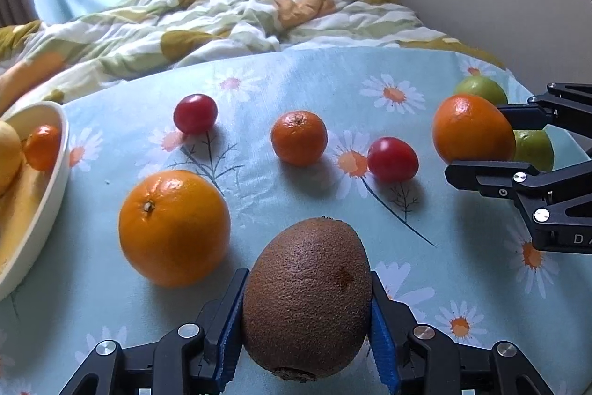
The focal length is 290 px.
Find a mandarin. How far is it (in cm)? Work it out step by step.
Location: (299, 137)
Edge pixels: (270, 138), (327, 138)
Apparent size = 327 - 270 = 57 px
Physical size ≈ 3.6 cm
Depth = focal length · physical size / apparent size = 290 · 3.6 / 57 = 18.3 cm
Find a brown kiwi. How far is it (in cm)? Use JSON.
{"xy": [307, 301], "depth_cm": 8.8}
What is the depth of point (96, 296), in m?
0.132
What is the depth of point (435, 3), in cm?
81.3
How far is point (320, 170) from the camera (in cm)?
19.0
